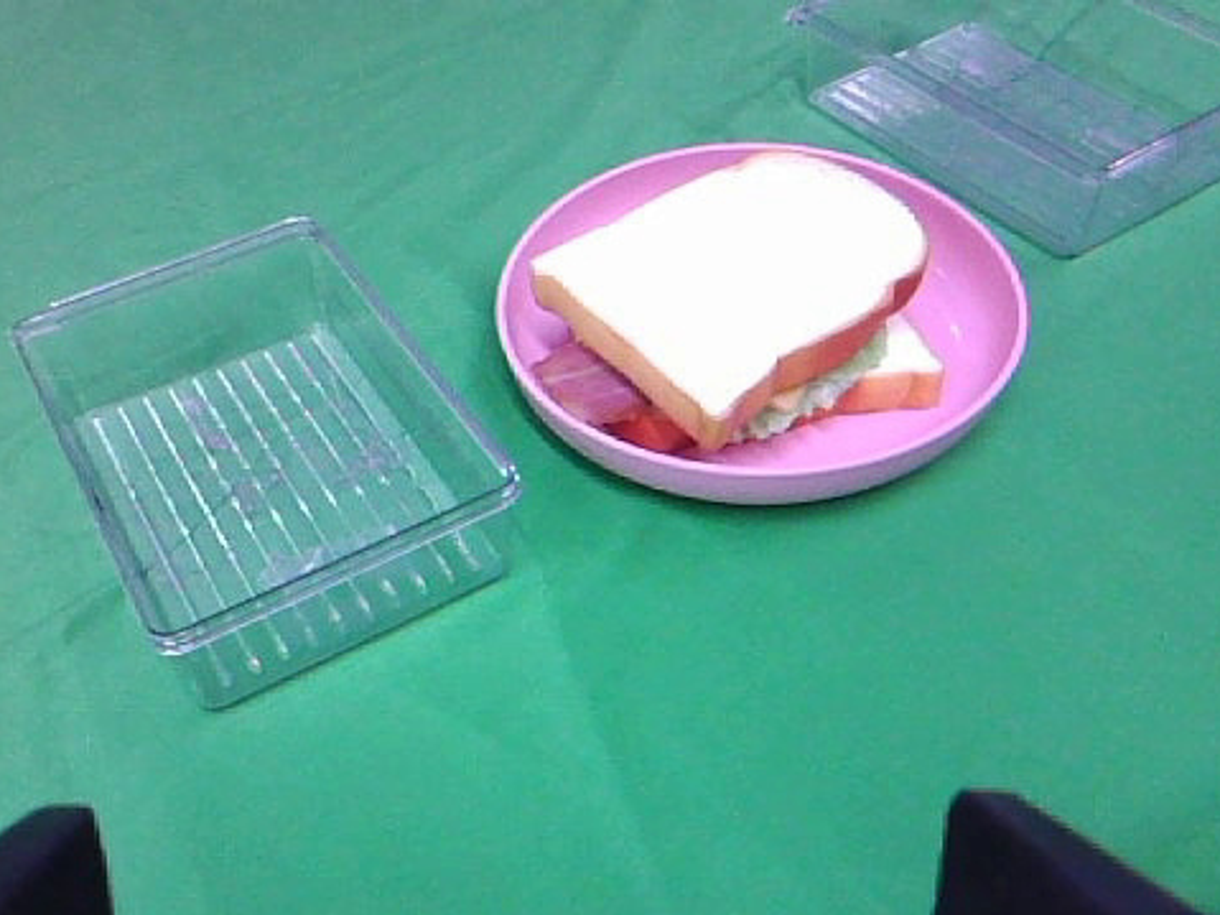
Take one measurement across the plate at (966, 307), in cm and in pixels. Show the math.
Physical size ≈ 20.9 cm
Edge pixels: (497, 323), (1027, 323)
Size in pixels = 1027 - 497 = 530 px
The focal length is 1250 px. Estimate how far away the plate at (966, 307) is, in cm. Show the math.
Distance from the camera = focal length · physical size / size in pixels = 1250 · 20.9 / 530 = 49.3 cm
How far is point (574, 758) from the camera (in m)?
0.413
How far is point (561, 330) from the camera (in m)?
0.543
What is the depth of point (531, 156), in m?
0.643
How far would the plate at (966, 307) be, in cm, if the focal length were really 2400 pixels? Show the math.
Distance from the camera = focal length · physical size / size in pixels = 2400 · 20.9 / 530 = 94.6 cm
